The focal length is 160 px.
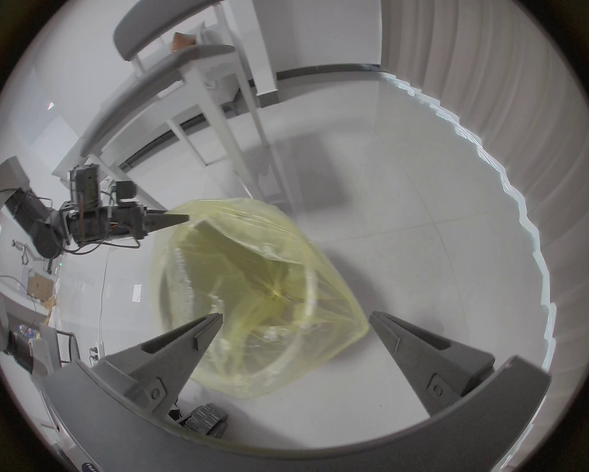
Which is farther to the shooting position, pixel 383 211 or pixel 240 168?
pixel 383 211

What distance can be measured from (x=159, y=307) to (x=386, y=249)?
1.618ft

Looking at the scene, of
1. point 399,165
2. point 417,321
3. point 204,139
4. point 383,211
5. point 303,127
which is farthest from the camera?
point 204,139

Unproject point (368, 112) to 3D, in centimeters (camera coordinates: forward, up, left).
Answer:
(68.9, 67.8, -41.3)

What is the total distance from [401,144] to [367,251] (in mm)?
531

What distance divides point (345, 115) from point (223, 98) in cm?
76.6

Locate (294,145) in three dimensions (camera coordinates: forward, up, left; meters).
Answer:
(0.635, 0.396, 0.000)

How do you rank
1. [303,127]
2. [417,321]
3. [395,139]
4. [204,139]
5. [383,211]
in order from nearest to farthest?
[417,321] → [383,211] → [395,139] → [303,127] → [204,139]

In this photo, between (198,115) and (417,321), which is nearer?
(417,321)

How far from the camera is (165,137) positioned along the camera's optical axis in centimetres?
106.7

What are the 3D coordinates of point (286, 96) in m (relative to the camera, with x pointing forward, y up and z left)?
(0.942, 1.037, 0.052)

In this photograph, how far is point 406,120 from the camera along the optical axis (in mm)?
627

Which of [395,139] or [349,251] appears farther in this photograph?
[395,139]

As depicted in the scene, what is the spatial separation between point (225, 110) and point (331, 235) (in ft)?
4.380

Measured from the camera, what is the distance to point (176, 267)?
0.666 feet

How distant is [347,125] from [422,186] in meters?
0.460

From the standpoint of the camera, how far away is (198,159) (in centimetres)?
66.4

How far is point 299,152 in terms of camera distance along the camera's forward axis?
0.605 metres

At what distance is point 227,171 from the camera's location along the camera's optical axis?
2.100ft

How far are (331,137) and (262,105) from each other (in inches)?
25.33

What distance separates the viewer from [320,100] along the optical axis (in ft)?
2.703

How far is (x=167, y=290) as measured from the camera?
0.189 m

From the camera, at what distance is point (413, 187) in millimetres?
446
